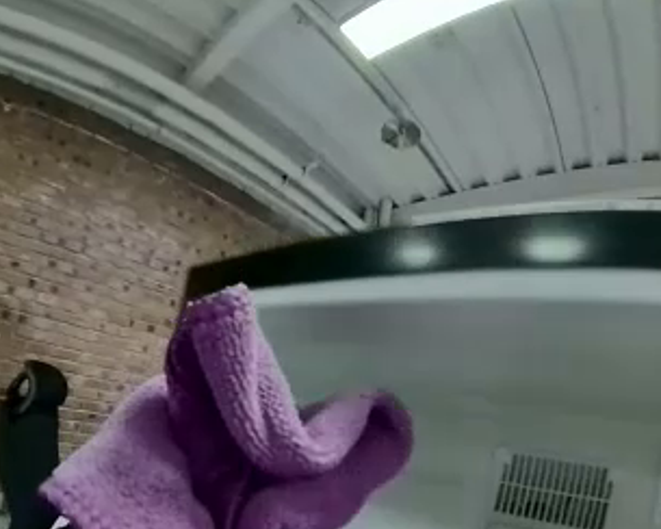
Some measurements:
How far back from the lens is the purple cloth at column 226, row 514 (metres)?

Around 0.068 m.

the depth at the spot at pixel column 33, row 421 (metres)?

About 0.648 m from the camera.

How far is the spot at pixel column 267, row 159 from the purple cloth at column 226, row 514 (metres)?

Estimated: 1.799 m.

